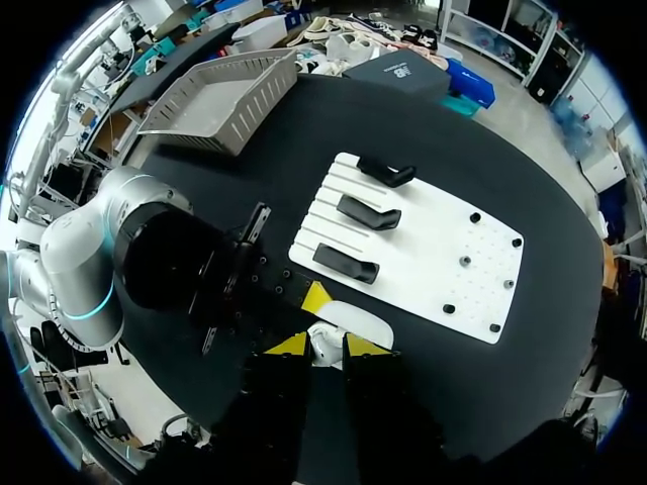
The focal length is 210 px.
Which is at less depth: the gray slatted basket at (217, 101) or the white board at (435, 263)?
the white board
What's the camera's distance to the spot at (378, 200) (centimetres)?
approximately 25 cm
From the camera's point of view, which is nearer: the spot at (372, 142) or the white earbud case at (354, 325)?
the white earbud case at (354, 325)
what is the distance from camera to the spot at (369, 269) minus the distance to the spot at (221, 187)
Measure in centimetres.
approximately -9 cm
